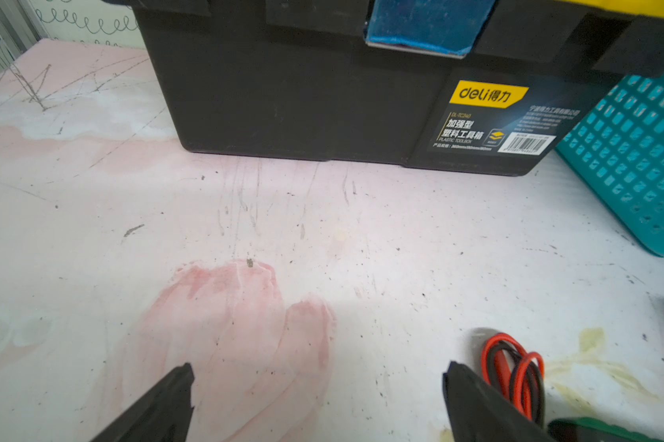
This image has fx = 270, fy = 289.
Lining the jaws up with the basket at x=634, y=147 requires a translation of 27.6 centimetres right and 4.4 centimetres up.
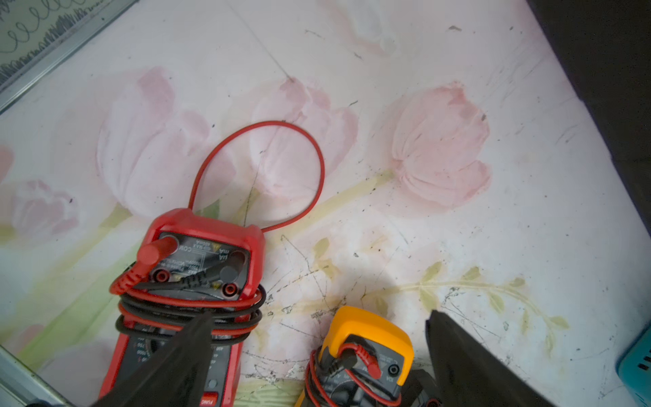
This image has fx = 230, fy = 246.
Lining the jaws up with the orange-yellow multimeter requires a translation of 3.0 centimetres right and 9.5 centimetres down.
